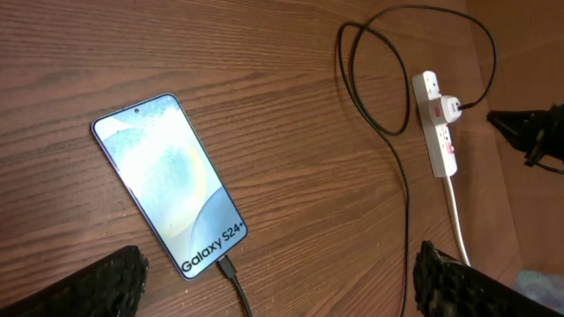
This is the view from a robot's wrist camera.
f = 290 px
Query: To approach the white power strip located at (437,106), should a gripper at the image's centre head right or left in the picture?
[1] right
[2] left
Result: 1
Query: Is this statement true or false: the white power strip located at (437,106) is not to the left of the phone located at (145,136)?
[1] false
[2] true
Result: 2
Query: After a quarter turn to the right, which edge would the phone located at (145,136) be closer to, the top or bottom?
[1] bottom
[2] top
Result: 2
